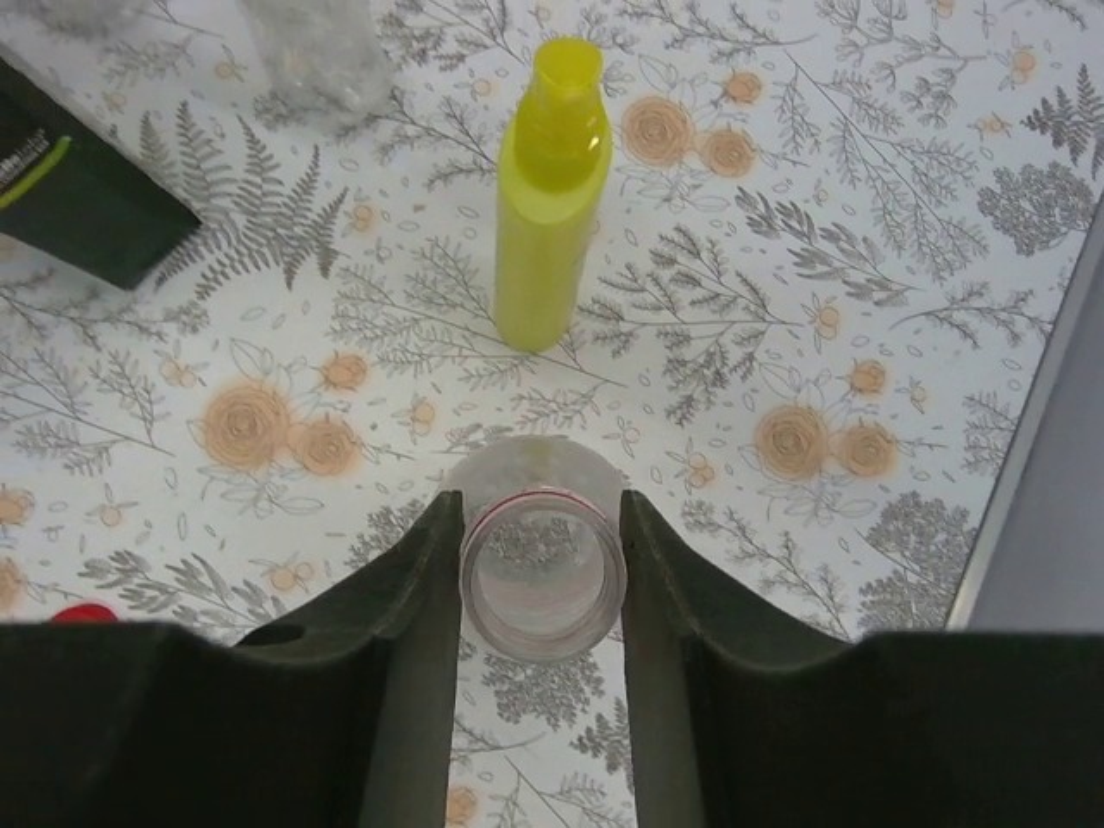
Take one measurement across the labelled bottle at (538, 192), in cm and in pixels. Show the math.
Actual size ≈ 2.8 cm
Endpoints: (499, 182), (596, 207)
Apparent size = √((596 − 499)² + (207 − 182)²) = 100 px
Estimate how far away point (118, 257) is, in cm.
31.2
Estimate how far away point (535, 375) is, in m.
0.350
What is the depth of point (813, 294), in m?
0.364
